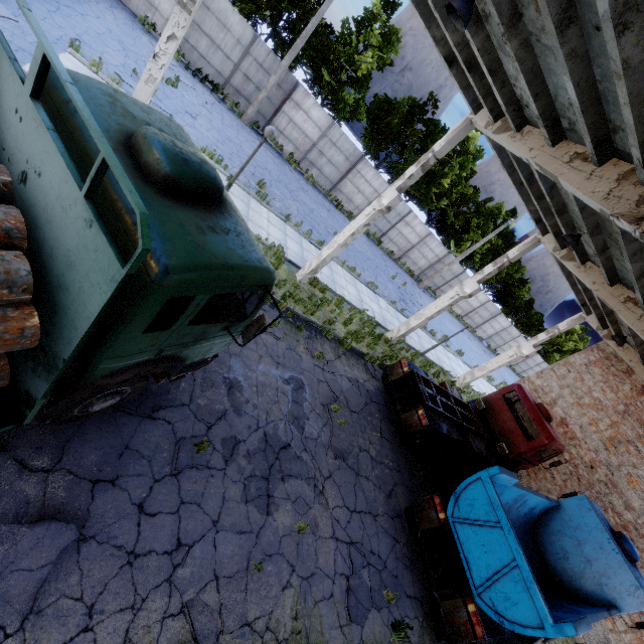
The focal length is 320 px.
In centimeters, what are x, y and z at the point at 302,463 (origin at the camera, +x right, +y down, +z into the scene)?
(-47, 335, 764)

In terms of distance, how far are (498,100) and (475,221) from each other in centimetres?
2633

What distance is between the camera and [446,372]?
1961cm

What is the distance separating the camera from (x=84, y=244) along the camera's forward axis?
223cm

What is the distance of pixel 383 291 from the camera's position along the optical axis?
2070 cm

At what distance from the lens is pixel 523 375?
4650 cm

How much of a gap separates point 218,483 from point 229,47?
2162 centimetres

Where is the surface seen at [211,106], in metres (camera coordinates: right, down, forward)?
(-5.83, -11.42, 17.03)

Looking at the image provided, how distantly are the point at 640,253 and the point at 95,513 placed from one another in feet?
38.9

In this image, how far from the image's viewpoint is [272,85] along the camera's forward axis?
715 inches

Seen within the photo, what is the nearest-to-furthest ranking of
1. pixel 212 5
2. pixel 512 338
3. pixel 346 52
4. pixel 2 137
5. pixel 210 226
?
pixel 2 137 → pixel 210 226 → pixel 212 5 → pixel 346 52 → pixel 512 338

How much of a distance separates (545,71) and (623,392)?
50.7 ft

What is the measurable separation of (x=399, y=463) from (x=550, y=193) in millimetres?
9279

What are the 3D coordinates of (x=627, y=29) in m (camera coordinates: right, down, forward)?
(3.53, -3.38, 3.72)

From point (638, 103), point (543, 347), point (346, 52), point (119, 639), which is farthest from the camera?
point (543, 347)

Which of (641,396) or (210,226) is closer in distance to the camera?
(210,226)

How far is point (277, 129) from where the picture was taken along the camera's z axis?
20.7 m

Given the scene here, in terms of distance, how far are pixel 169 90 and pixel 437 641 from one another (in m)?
21.2

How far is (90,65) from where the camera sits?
10.5m

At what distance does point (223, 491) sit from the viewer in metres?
5.90

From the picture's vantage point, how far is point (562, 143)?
6742 millimetres

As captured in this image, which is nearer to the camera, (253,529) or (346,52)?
(253,529)

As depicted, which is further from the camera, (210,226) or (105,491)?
(105,491)
